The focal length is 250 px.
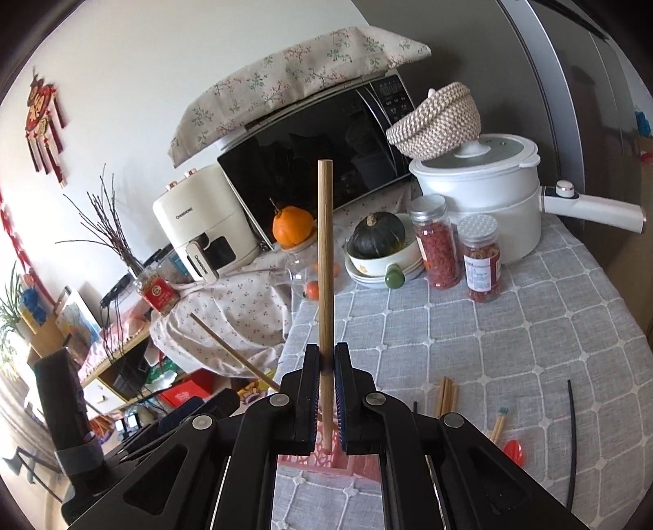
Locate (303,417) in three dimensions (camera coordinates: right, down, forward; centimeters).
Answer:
(-0.8, 4.1, 7.1)

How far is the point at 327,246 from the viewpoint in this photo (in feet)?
0.366

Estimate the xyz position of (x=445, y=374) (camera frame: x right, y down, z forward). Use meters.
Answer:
(0.147, 0.110, 0.276)

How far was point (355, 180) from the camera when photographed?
52.5 cm

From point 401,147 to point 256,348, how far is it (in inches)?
24.13

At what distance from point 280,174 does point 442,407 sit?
50.1 centimetres

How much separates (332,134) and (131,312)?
0.917 metres

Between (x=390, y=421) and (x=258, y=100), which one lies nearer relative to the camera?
(x=390, y=421)

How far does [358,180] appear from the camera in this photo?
527 mm

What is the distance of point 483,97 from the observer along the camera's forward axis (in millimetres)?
380

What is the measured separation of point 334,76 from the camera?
0.369 metres

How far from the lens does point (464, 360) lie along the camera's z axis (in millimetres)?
276

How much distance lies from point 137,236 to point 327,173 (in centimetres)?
100.6

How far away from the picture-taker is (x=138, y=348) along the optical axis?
2.618 feet

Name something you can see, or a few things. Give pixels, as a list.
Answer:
- black cable (574,440)
- red utensil (515,451)

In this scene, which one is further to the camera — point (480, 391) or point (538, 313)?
point (538, 313)

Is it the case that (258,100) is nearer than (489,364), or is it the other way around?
(489,364)

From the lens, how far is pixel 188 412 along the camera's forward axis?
183mm
